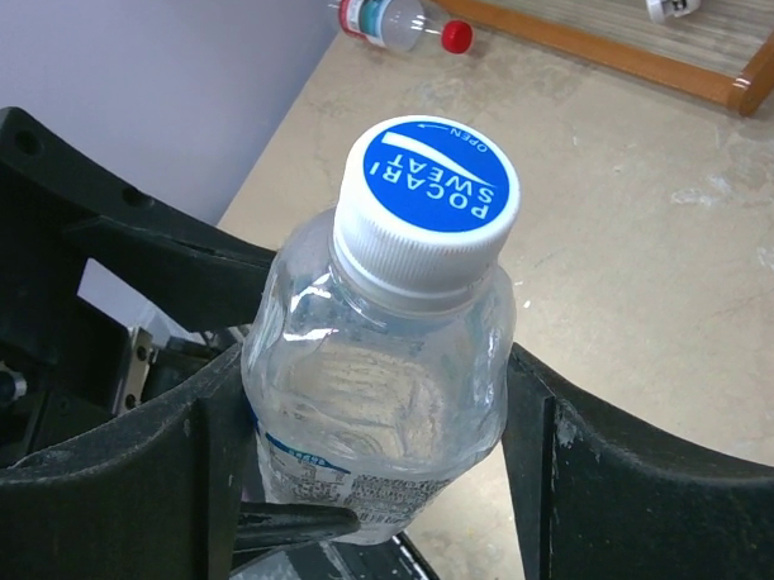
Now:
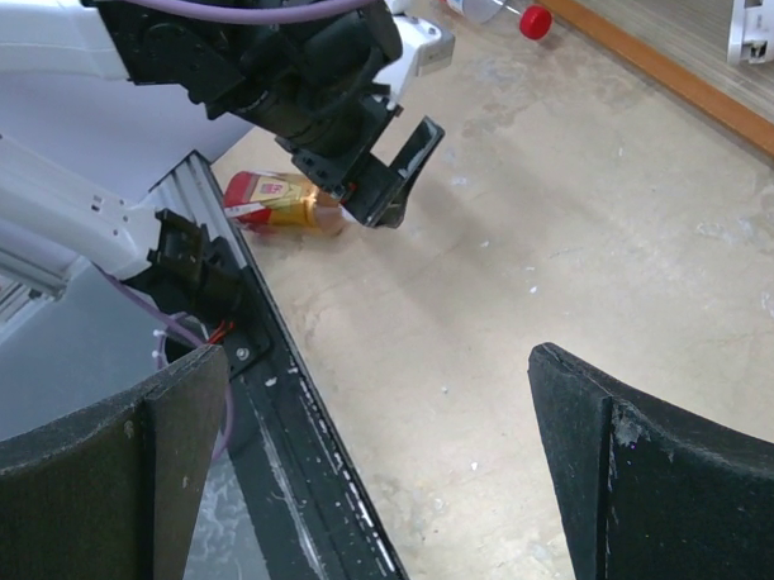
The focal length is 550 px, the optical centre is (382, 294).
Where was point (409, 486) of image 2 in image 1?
[459, 537]
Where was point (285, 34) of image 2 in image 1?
moved
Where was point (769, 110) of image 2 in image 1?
[710, 59]
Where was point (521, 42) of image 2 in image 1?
[450, 58]
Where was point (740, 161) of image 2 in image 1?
[696, 118]
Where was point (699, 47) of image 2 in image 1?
[623, 14]
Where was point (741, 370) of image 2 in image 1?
[758, 336]
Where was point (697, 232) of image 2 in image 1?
[673, 203]
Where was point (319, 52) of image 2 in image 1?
moved
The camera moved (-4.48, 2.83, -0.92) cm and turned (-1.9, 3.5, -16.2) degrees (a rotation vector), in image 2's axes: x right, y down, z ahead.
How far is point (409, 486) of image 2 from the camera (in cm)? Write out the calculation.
Same point in image 1: (459, 537)
Lens distortion: small
With the camera's turn undone = (459, 537) rotated by (1.9, -3.5, 16.2) degrees = (358, 522)
Shift in x = 358 − 409 = -51 px
Pixels from centre = 358 − 382 = -24 px
Depth = (focal length × move right − pixels from centre × move ahead) ÷ shift = (550 × (-4.48) − (-24) × (-0.92)) ÷ (-51) = (-2464 − 22.08) ÷ (-51) = -2486.08 ÷ (-51) = 48.7 cm
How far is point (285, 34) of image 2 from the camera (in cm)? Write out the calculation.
Same point in image 1: it moved, so can't triangulate
Estimated depth ≈ 31.5 cm
